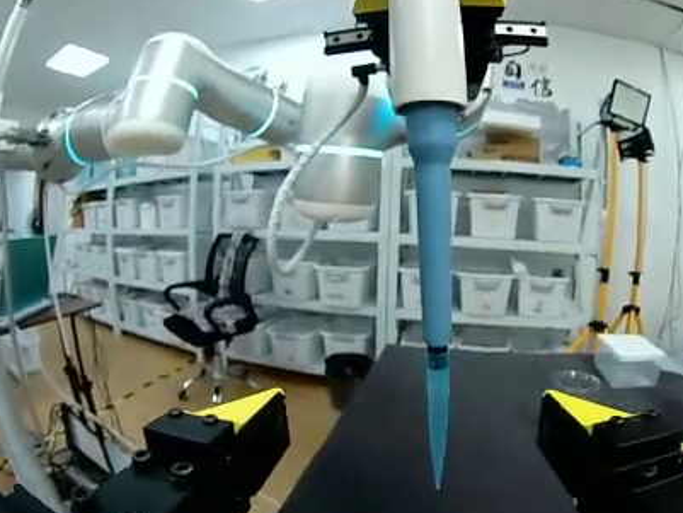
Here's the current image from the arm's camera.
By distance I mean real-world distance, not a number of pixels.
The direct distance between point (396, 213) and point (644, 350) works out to 5 feet.
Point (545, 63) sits 6 feet from the camera.
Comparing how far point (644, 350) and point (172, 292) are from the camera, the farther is point (172, 292).
